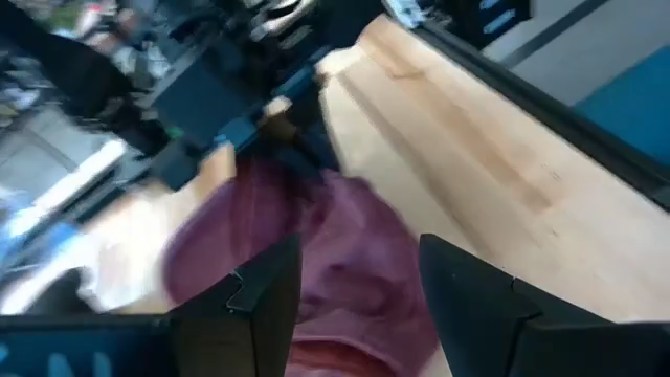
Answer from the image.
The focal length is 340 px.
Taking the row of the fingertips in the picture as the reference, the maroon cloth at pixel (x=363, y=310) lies below it.
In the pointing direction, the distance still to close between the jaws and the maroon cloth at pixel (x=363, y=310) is 0.082 m.
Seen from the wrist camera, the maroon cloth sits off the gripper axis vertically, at 0.091 m down.
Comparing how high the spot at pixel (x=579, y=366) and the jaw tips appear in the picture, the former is lower.
